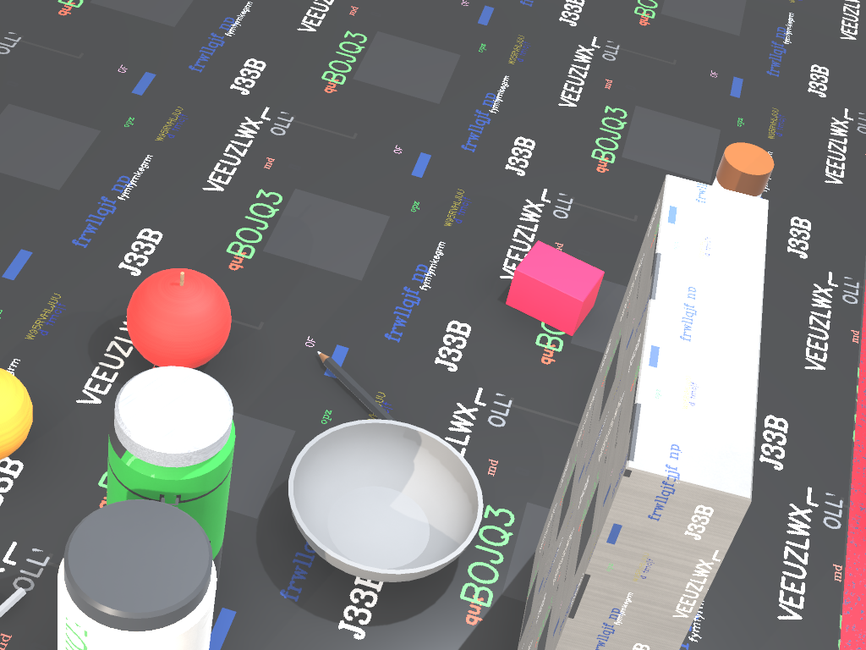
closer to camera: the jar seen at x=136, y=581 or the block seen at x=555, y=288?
the jar
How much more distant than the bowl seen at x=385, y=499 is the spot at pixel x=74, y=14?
31.7 cm
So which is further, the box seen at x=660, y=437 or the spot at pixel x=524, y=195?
the spot at pixel x=524, y=195
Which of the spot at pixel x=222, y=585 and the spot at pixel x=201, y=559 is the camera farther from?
the spot at pixel x=222, y=585
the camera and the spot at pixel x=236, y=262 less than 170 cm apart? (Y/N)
Y
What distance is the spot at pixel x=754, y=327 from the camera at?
69.7 cm
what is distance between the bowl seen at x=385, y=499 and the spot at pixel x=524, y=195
34.1 cm
